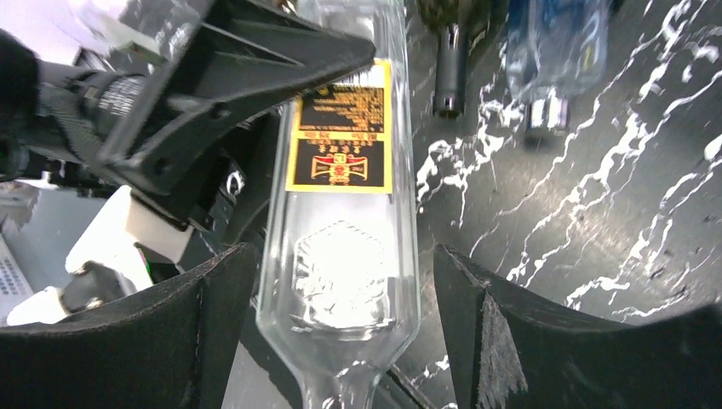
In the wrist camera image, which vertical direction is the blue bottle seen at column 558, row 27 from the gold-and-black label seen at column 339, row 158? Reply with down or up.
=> up
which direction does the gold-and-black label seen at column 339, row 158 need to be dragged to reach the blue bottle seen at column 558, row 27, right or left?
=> right
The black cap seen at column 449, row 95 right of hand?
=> Yes.
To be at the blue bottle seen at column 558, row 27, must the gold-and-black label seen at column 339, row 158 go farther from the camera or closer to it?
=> farther
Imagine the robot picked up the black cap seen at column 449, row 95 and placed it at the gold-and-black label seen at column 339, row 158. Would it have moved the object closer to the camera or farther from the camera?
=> closer
